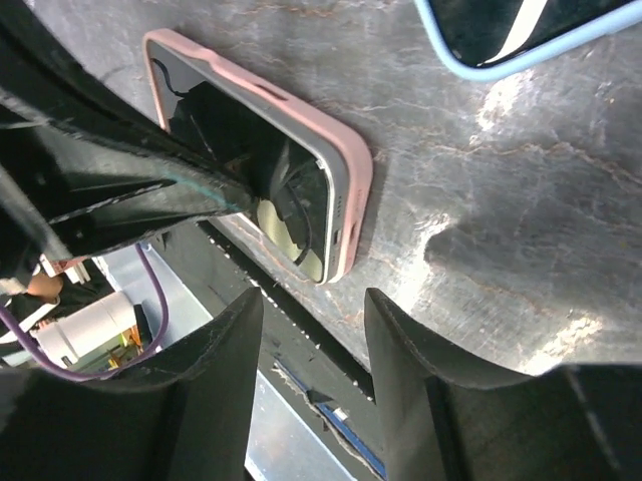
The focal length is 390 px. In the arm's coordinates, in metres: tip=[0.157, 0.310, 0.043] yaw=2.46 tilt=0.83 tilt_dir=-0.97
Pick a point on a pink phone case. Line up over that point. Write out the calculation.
Pink phone case: pixel (348, 142)
Spot straight below the gripper: (372, 256)
Offset right in the image ≈ -0.007 m
Offset up in the image ≈ 0.053 m
Image right, in the arm's axes = (cos(yaw), sin(yaw)) = (cos(2.46), sin(2.46)) = (-0.777, 0.630)
Image up, in the arm's axes = (-sin(yaw), cos(yaw)) = (-0.630, -0.777)
Move = offset right × image right + offset up × image up = -0.007 × (-0.777, 0.630) + 0.053 × (-0.630, -0.777) = (-0.028, -0.046) m
Target = tip + move = (0.157, 0.310) + (-0.028, -0.046) = (0.129, 0.264) m
Length of the move = √((-0.028)² + (-0.046)²) = 0.054 m
Lined up already (within 0.02 m)? 0.054 ≥ 0.02, so no
